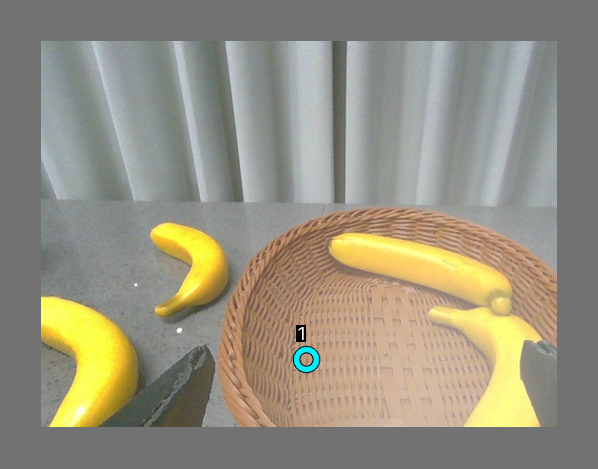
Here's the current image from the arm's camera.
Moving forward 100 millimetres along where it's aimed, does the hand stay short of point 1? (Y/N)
Y.
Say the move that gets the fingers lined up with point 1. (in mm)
Left: 23 millimetres and down: 146 millimetres.
